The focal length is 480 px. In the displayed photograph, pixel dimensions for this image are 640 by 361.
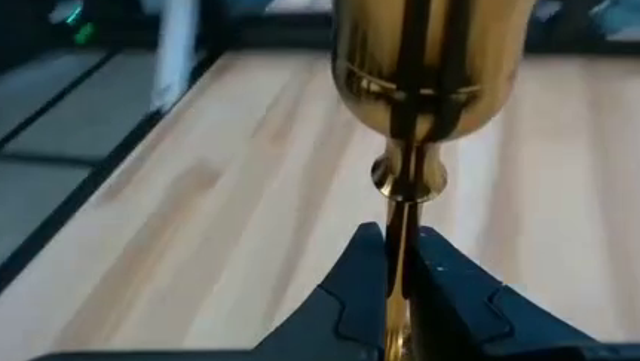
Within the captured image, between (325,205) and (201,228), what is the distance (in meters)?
0.088

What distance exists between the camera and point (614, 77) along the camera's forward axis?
0.398 meters

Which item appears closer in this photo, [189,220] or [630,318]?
[630,318]

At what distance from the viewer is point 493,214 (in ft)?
1.004

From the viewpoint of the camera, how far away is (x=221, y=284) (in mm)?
301

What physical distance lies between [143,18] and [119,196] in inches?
12.19

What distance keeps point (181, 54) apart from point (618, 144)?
40.3 centimetres

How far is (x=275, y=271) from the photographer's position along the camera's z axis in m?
0.302

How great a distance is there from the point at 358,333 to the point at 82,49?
66.9 cm

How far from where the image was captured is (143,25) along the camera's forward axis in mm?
608

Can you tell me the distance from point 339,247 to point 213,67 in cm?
30.5

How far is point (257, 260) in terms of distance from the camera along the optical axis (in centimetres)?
31.1

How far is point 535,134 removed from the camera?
35.8cm

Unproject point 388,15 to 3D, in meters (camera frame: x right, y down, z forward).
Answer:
(0.010, -0.024, 0.069)

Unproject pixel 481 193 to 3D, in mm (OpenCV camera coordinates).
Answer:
(110, 9, 322)

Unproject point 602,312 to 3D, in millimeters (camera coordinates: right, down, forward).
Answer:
(148, 69, 242)

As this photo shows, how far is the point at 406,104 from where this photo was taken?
0.076 metres

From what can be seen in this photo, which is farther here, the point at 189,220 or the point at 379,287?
the point at 189,220

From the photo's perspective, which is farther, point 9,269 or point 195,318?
point 9,269

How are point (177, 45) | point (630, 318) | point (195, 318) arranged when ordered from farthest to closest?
point (177, 45), point (195, 318), point (630, 318)

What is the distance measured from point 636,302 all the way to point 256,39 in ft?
1.448

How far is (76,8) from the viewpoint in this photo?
62.3 cm

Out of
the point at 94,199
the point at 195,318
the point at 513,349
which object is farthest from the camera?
the point at 94,199
